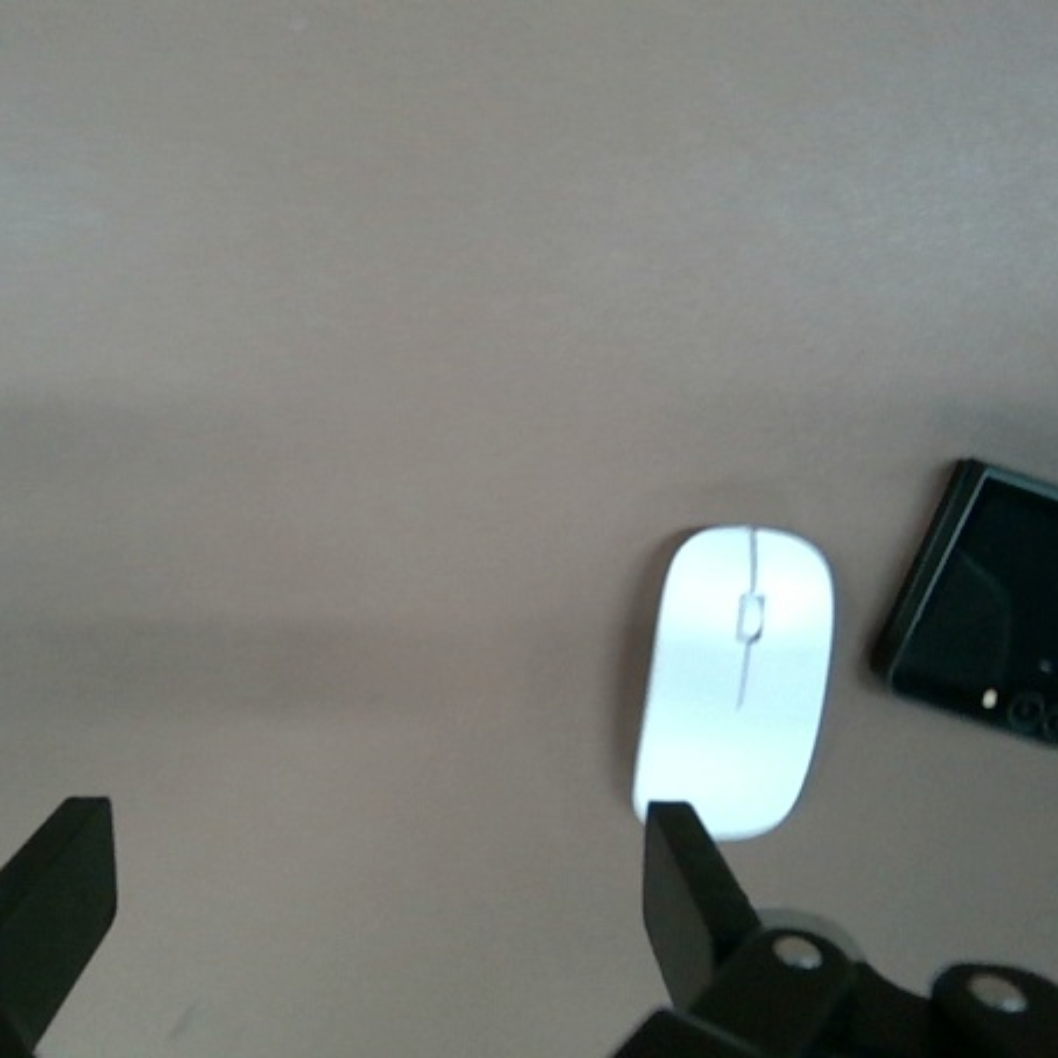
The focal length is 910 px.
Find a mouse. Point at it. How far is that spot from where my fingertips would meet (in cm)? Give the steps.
Where the fingertips would meet: pixel (379, 850), depth ≈ 16.4 cm
Mouse: pixel (737, 681), depth ≈ 29.1 cm
Forward = object depth - fingertip depth = 29.1 - 16.4 = 12.7 cm
Right of the fingertips ≈ 10.8 cm
Down from the fingertips ≈ -0.6 cm
Distance = sqrt(forward^2 + right^2 + down^2) = sqrt(12.7^2 + 10.8^2 + (-0.6)^2) = 16.7 cm
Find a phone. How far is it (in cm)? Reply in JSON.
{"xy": [1031, 635], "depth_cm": 29.6}
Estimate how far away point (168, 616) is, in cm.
31.7
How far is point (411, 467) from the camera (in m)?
0.305
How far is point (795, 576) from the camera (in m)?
0.289
